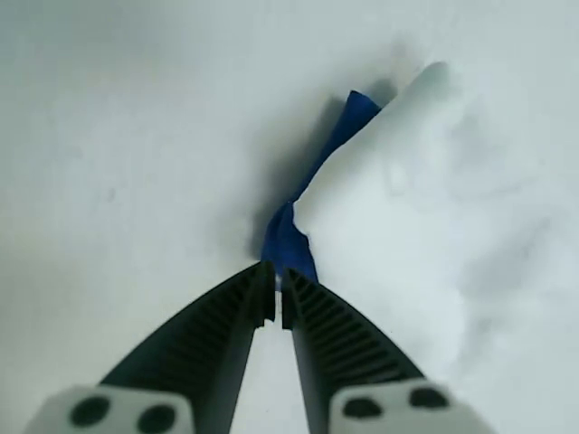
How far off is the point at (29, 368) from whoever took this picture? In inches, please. ~9.4 in.
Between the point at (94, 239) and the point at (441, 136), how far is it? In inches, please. ~7.8 in.
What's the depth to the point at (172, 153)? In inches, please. ~9.2 in.
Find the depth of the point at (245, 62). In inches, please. ~9.1 in.
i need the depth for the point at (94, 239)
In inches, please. ~9.2 in.
